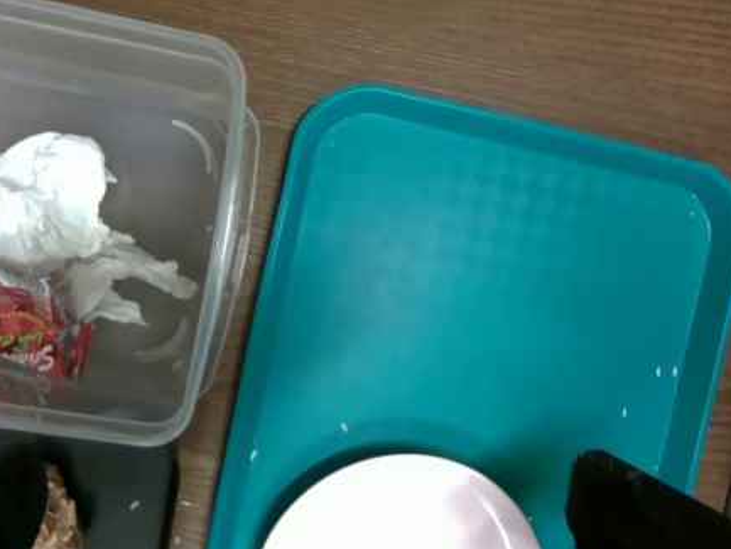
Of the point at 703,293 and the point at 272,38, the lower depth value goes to the point at 272,38.
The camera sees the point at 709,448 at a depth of 0.401 meters.
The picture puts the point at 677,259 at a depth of 0.391 meters.
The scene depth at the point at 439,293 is 0.362 meters.
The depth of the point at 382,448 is 0.358 meters.
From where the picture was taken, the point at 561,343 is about 0.377 meters away.
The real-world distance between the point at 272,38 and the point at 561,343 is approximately 0.272 meters.
